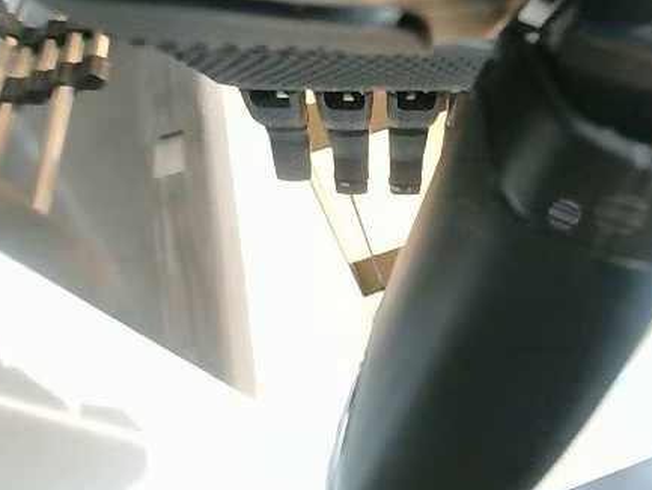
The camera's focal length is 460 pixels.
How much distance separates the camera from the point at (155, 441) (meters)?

0.182 m.

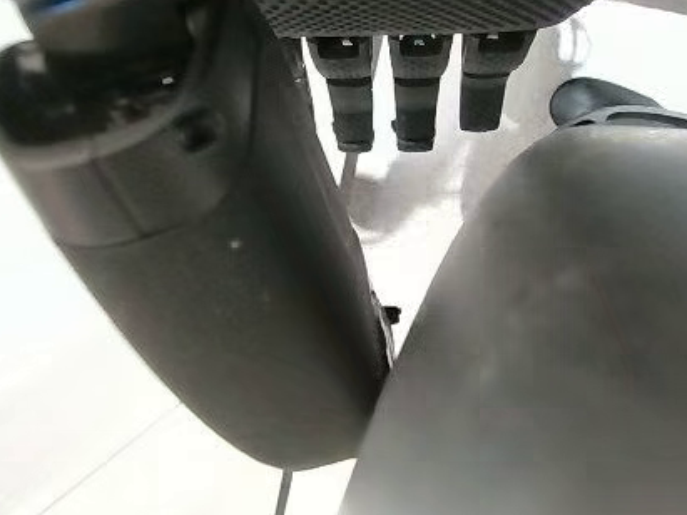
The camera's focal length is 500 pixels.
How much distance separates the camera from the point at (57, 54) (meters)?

0.051 m.

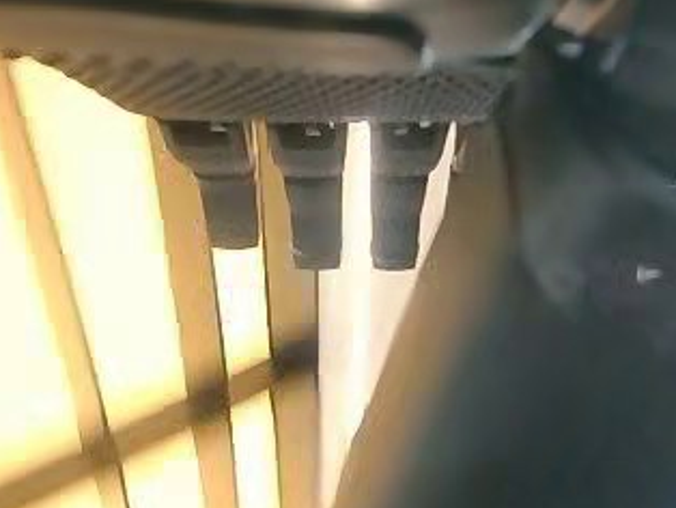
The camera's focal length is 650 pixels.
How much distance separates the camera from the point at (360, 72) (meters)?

0.064 m.

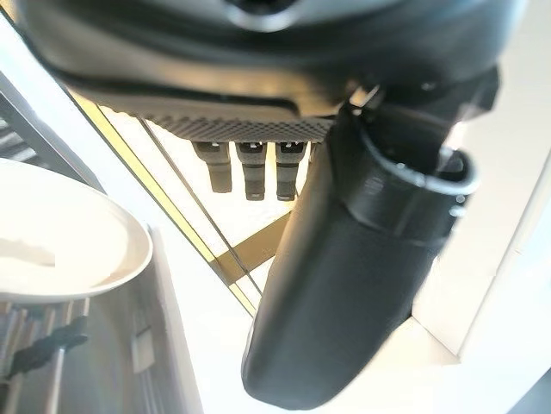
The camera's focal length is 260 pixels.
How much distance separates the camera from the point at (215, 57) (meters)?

0.044 m.

